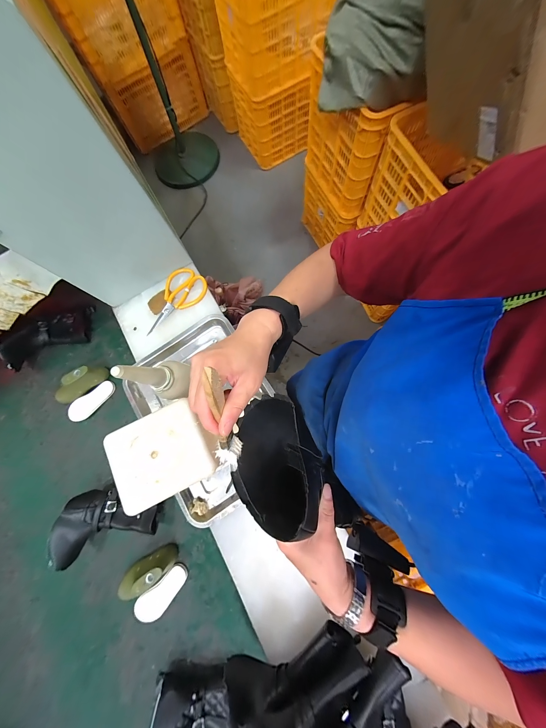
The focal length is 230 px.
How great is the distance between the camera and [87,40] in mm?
1252

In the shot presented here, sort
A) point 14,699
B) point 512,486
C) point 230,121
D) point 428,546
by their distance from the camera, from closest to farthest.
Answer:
1. point 512,486
2. point 428,546
3. point 14,699
4. point 230,121

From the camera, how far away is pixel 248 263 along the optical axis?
5.218ft

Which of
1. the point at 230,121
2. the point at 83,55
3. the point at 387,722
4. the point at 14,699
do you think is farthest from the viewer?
the point at 230,121

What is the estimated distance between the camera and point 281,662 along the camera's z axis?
426mm

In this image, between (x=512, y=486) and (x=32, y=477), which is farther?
(x=32, y=477)

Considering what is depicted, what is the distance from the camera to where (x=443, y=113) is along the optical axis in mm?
667

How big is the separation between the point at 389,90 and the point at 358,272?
88.9 cm

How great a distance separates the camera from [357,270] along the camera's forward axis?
0.897 feet

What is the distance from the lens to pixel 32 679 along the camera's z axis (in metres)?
0.515

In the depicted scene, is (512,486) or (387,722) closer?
(512,486)

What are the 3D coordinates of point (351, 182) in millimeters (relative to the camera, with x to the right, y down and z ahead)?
(324, -754, 971)

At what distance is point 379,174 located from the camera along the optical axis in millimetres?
882

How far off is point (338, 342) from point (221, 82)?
1980 mm

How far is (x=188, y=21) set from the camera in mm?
1440

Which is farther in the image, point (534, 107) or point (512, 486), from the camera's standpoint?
point (534, 107)

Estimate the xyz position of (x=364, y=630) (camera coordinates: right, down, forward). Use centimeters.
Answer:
(9.1, 26.7, 23.4)

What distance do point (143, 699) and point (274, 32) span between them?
2.618m

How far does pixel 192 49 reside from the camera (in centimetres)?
156.5

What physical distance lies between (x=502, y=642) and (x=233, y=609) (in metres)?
0.541

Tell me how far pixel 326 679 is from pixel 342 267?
0.612m

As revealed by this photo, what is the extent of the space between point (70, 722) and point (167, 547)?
399 millimetres

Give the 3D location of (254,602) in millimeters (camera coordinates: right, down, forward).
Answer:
(-37, 475, 465)
